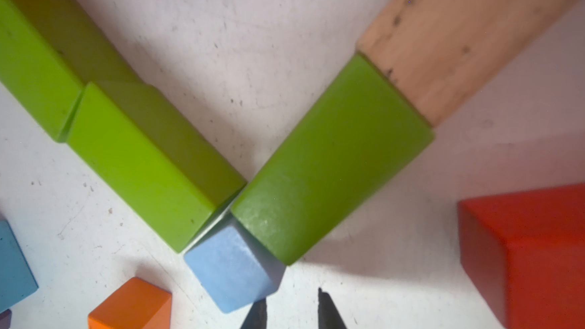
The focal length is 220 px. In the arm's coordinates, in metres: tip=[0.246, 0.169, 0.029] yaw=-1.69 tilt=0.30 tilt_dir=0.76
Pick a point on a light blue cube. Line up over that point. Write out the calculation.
Light blue cube: at (231, 272)
Spot straight below the gripper: (307, 270)
Offset right in the picture: about -0.022 m
Offset up in the picture: about 0.019 m
Picture right, in the arm's axes = (cos(yaw), sin(yaw)) = (cos(-1.69), sin(-1.69)) = (-0.119, -0.993)
Picture up, in the arm's axes = (-sin(yaw), cos(yaw)) = (0.993, -0.119)
Move = offset right * picture right + offset up * picture up = -0.022 * (-0.119, -0.993) + 0.019 * (0.993, -0.119) = (0.021, 0.020) m
New position = tip + move = (0.246, 0.169) + (0.021, 0.020) = (0.267, 0.189) m
Distance to move = sqrt(0.021^2 + 0.020^2) = 0.029 m
Lined up before moving (within 0.02 m)? 0.029 >= 0.02, so no
